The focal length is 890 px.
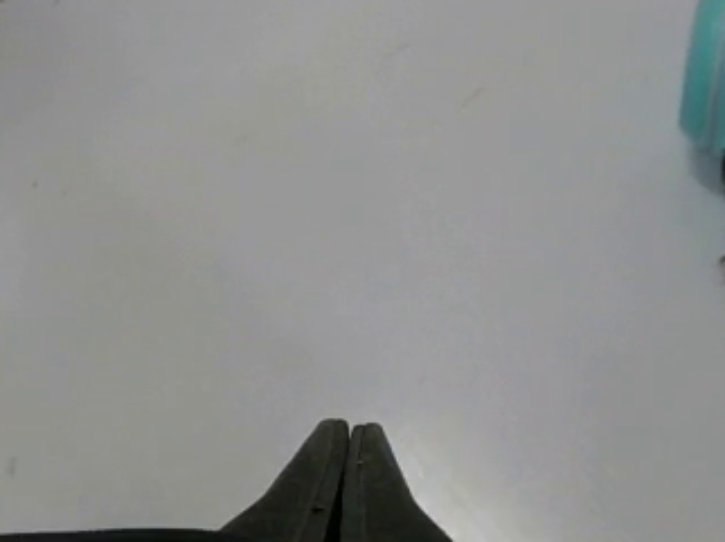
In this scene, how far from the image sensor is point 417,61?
1.623 feet

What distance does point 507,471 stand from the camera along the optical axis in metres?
0.34

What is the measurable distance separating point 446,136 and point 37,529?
10.68 inches

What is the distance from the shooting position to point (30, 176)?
0.54m

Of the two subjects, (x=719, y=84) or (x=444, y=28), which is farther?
(x=444, y=28)

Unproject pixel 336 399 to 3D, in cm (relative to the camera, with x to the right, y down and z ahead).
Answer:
(-1.1, 5.6, 38.2)

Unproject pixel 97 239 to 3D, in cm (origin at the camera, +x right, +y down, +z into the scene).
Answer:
(-14.4, -1.7, 48.8)

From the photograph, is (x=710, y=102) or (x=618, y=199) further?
(x=618, y=199)

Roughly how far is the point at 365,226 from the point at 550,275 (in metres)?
0.10

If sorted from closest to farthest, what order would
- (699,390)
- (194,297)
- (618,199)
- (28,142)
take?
(699,390) → (618,199) → (194,297) → (28,142)

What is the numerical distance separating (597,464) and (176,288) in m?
0.23

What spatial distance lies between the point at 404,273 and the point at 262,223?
0.290 ft

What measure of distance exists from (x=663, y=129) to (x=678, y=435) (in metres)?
0.16

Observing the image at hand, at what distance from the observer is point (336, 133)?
18.89 inches

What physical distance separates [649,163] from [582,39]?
95 mm

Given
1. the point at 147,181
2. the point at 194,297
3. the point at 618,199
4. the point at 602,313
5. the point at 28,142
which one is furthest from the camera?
the point at 28,142

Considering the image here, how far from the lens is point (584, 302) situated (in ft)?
1.22

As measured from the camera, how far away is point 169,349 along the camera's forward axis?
16.82 inches

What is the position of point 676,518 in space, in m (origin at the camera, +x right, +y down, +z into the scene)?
(0.113, 0.089, 0.309)

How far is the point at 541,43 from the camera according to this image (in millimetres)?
474

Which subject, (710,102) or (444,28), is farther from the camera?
(444,28)

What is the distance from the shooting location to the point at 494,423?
353 millimetres

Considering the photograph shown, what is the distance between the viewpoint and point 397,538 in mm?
91
